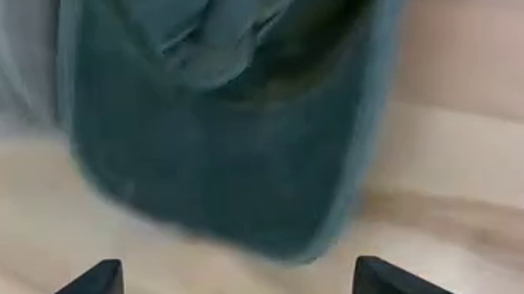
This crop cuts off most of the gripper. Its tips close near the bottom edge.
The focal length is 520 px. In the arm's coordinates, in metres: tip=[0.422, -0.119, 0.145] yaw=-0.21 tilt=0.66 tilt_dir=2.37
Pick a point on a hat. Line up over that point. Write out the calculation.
Hat: at (231, 10)
Where the gripper would land: (406, 231)
Gap right in the picture ≈ -0.082 m
Gap up in the picture ≈ 0.109 m
Picture right, in the arm's axes = (cos(yaw), sin(yaw)) = (cos(-0.21), sin(-0.21)) = (0.978, -0.208)
Picture up, in the arm's axes = (-sin(yaw), cos(yaw)) = (0.208, 0.978)
Move = gap right × picture right + gap up × picture up = -0.082 × (0.978, -0.208) + 0.109 × (0.208, 0.978) = (-0.058, 0.124) m
New position = tip + move = (0.422, -0.119) + (-0.058, 0.124) = (0.364, 0.005) m
Distance to move = √((-0.058)² + 0.124²) = 0.137 m
Already lined up (within 0.02 m)? 0.137 ≥ 0.02, so no
